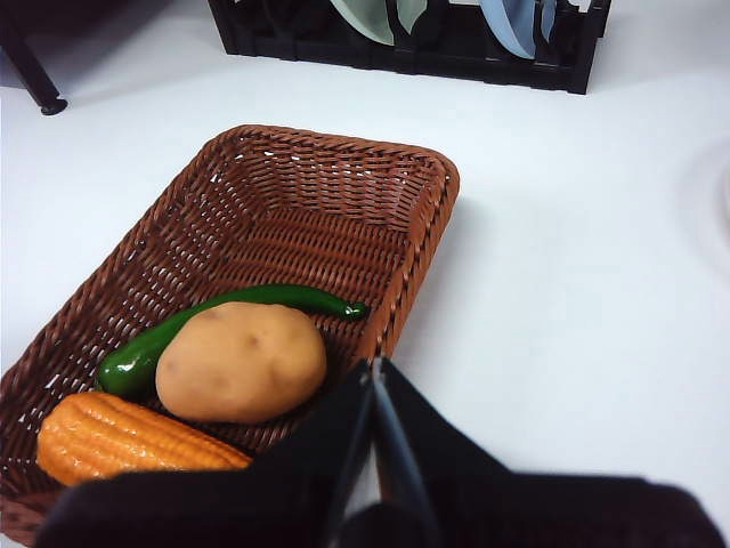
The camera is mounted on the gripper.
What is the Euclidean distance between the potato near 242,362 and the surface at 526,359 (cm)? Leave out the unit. 17.3
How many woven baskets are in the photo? There is one woven basket.
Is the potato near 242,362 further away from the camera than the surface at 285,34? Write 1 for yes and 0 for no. 0
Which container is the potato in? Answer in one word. Basket
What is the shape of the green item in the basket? Long, thin and curved
